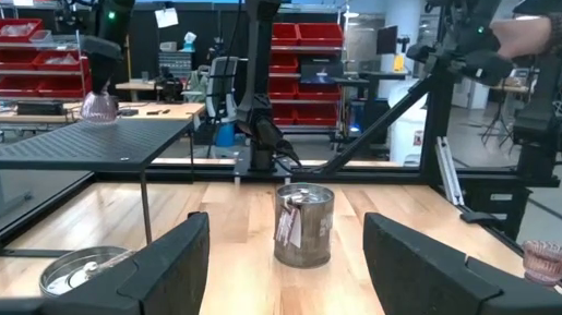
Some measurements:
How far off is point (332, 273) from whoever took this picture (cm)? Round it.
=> I'd estimate 44 centimetres.
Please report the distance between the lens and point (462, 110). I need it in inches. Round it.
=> That's 196 inches.
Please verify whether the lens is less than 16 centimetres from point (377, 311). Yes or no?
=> No.
